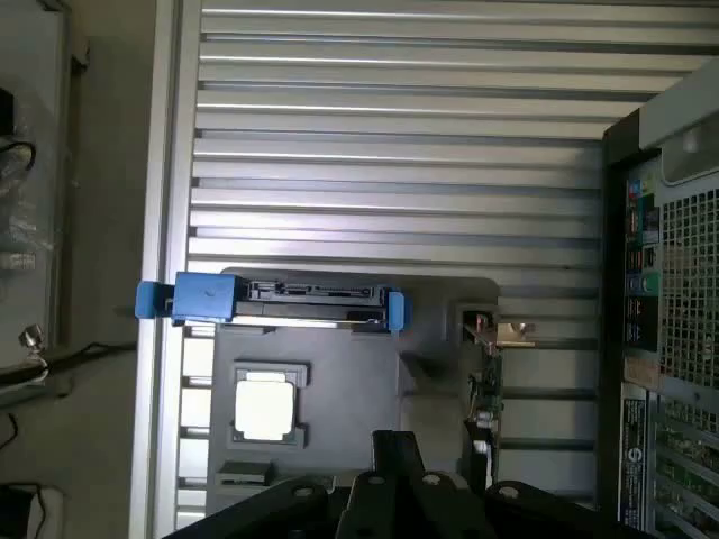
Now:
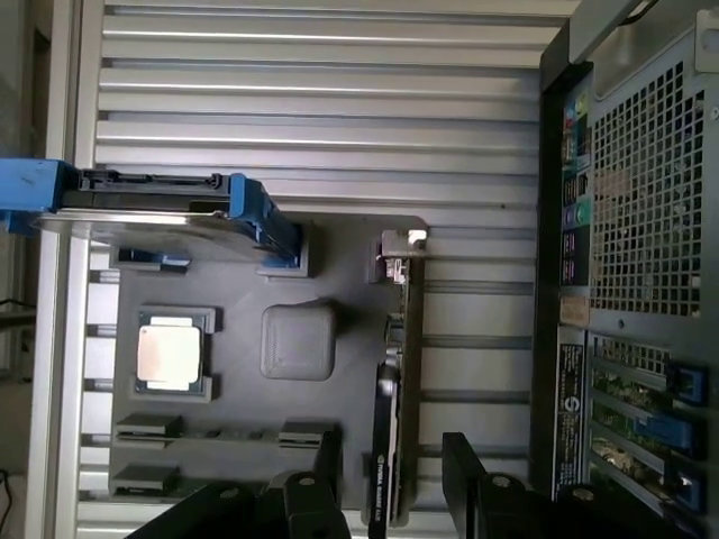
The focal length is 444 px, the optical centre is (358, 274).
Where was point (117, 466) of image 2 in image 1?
[216, 509]
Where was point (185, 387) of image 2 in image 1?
[279, 438]
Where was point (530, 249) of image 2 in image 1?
[594, 308]
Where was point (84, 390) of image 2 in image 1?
[180, 437]
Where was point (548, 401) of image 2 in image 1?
[613, 451]
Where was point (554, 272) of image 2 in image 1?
[618, 332]
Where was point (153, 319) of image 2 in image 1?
[249, 374]
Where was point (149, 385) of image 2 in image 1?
[246, 435]
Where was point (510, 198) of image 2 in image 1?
[574, 260]
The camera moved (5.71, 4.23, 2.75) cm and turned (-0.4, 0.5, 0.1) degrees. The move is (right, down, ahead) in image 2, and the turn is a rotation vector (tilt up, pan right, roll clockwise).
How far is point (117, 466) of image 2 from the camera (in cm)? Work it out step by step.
Same point in image 1: (216, 509)
Lens distortion: small
Without the rotation = (216, 509) rotated by (0.4, -0.5, -0.1) degrees = (213, 506)
Disparity in x = 213 − 117 = 96 px
Pixels from centre = 213 − 358 = -145 px
Depth = (focal length × move right − pixels from centre × move ahead) / disparity = (444 × 5.71 − (-145) × 2.75) / 96 = (2535.24 − (-398.75)) / 96 = 2933.99 / 96 = 30.6 cm
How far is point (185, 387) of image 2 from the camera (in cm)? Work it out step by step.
Same point in image 1: (279, 438)
Lens distortion: small
Without the rotation = (279, 438) rotated by (0.4, -0.5, -0.1) degrees = (275, 435)
Disparity in x = 275 − 185 = 90 px
Pixels from centre = 275 − 358 = -83 px
Depth = (focal length × move right − pixels from centre × move ahead) / disparity = (444 × 5.71 − (-83) × 2.75) / 90 = (2535.24 − (-228.25)) / 90 = 2763.49 / 90 = 30.7 cm
